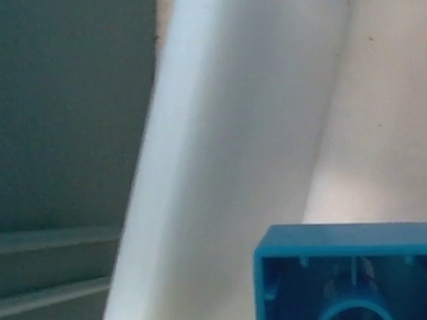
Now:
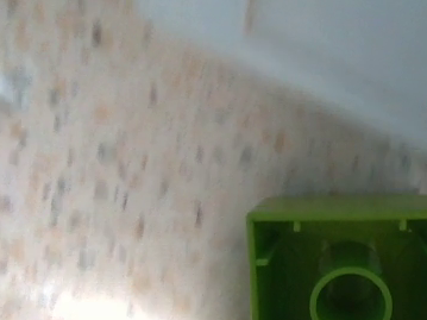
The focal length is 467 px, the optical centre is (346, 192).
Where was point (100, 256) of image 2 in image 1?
out of view
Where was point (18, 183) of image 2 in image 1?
out of view
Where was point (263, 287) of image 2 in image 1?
on the gripper
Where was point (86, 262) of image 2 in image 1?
out of view
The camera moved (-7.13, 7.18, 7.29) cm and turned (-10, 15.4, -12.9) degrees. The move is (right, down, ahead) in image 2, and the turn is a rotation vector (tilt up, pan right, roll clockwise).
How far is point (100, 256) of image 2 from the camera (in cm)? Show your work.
In image 1: out of view, so can't triangulate
Depth ≈ 9.4 cm
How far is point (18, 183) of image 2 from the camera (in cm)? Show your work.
In image 1: out of view, so can't triangulate
Depth ≈ 9.2 cm
